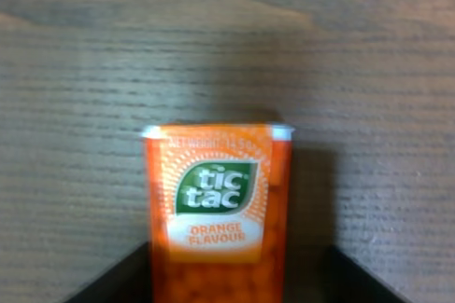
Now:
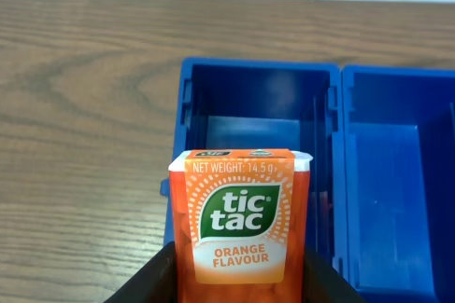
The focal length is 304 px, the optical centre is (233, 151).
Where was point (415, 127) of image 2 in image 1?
out of view
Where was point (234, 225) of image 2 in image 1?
moved
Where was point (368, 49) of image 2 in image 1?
out of view
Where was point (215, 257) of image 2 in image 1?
moved
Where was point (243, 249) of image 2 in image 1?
moved
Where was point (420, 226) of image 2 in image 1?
out of view
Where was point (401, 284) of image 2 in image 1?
out of view
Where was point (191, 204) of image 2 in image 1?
moved
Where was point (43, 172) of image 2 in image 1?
out of view
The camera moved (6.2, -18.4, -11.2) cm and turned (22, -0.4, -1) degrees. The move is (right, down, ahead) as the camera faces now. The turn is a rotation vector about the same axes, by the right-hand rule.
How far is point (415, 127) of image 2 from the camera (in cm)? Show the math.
In image 1: out of view, so can't triangulate
Estimated depth ≈ 25.4 cm
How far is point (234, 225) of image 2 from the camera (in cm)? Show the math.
In image 1: it moved, so can't triangulate
Estimated depth ≈ 7.6 cm
